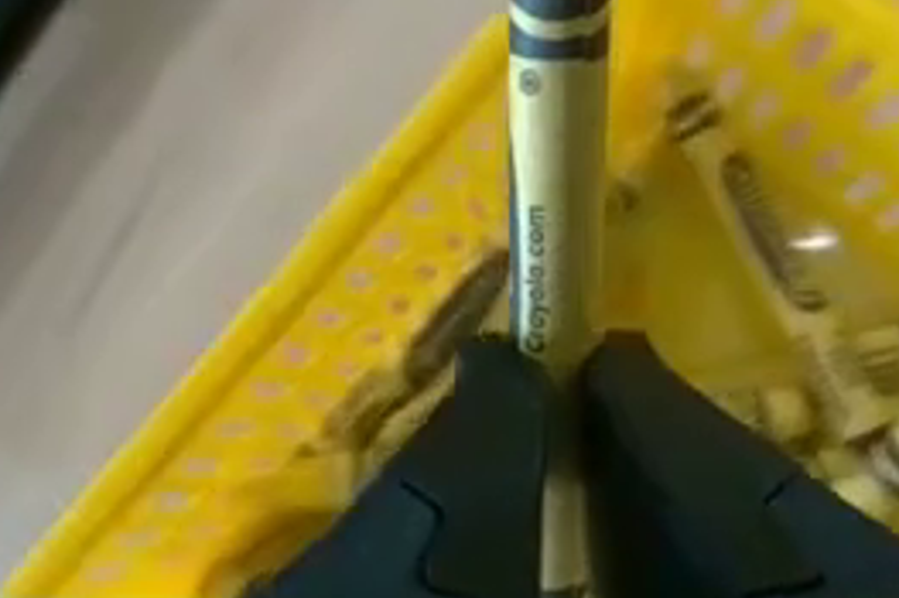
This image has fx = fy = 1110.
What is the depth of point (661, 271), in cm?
19.4
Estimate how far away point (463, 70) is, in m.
0.150
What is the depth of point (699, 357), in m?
0.191
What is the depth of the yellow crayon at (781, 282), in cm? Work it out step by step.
Actual size: about 6.3 cm
Edges: (678, 92), (863, 431)
Size in pixels = sqrt((863 - 678)^2 + (431 - 92)^2) = 386 px
Depth = focal length * actual size / size in pixels = 1110 * 6.3 / 386 = 18.1 cm
